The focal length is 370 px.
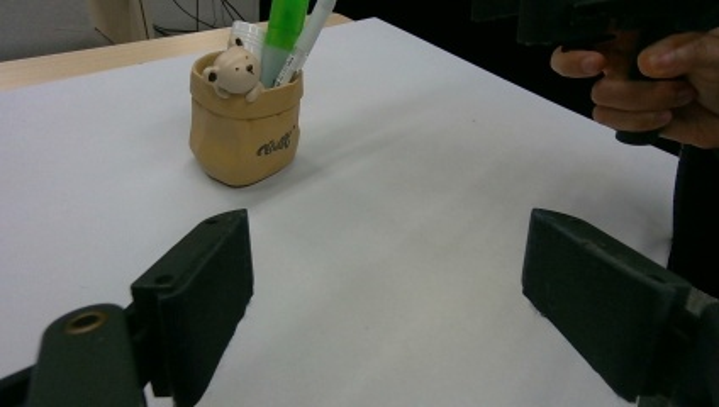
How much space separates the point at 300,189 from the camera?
292 mm

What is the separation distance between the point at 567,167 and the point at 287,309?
1.109ft

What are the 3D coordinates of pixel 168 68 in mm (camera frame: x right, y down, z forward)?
(-202, -144, 388)

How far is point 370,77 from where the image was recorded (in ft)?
1.527

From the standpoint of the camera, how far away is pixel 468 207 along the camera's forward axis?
12.42 inches

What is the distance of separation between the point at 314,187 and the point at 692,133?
27.5 centimetres

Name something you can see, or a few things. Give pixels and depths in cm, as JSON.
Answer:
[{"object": "pot", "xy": [245, 128], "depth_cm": 24.7}]

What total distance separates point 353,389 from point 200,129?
0.196 meters

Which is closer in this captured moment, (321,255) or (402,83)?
(321,255)

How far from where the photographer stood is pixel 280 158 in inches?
11.28

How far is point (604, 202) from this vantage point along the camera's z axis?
0.361 meters

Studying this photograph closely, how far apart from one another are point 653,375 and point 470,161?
0.316 metres

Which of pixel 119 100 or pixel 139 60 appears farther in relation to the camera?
pixel 139 60

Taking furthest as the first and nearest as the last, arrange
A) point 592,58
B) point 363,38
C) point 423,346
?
1. point 363,38
2. point 592,58
3. point 423,346

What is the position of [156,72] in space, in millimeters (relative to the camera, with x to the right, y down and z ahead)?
(-209, -136, 378)

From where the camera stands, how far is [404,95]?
445 mm

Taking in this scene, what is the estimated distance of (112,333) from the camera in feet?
0.188

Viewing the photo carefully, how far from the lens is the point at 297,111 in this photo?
281 mm
